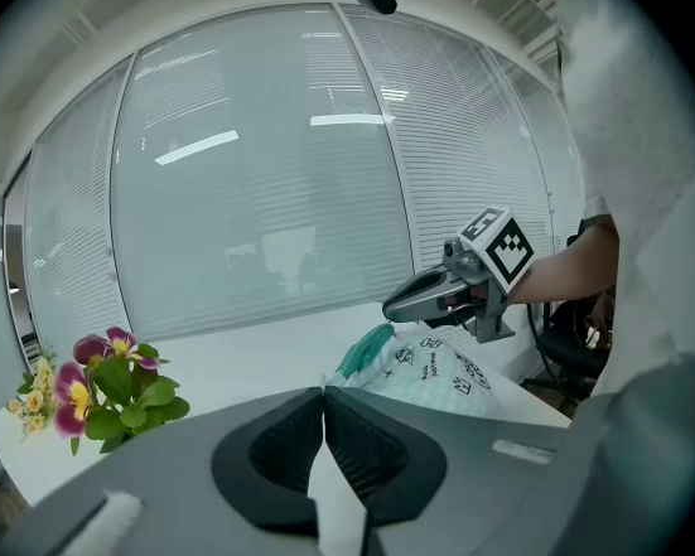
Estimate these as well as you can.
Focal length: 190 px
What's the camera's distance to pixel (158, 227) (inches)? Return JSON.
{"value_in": 17.9}
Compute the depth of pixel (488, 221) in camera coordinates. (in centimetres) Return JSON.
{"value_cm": 19.8}
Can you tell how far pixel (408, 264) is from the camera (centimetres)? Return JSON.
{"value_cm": 65.0}
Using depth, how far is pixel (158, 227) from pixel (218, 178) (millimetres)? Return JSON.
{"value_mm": 272}
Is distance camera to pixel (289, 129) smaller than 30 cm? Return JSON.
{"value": false}
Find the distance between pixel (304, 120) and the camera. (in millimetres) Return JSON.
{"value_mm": 533}
